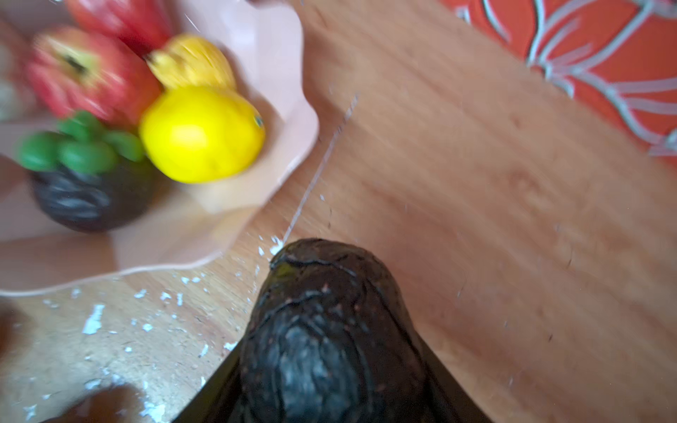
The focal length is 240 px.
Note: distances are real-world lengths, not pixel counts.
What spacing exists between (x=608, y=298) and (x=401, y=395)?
33.7cm

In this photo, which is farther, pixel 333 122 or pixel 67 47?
pixel 333 122

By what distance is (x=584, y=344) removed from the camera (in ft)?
0.762

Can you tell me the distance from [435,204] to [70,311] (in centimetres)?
32.0

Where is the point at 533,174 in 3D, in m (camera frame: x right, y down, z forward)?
(0.233, -0.034, 0.272)

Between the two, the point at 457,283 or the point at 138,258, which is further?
the point at 457,283

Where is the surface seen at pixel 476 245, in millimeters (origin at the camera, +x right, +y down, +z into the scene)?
(147, 37, 240)

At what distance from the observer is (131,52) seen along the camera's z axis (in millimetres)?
164

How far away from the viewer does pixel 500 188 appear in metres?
0.261

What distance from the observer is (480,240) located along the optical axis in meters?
0.242

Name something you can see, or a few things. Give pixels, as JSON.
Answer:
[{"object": "dark avocado", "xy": [330, 330]}]

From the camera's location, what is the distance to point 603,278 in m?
0.253

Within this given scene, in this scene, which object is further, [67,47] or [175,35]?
[175,35]

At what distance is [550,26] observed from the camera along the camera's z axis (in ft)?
0.914

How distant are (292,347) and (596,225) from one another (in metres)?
0.377

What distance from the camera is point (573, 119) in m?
0.303

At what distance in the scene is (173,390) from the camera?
0.176m

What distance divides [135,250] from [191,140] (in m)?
0.076
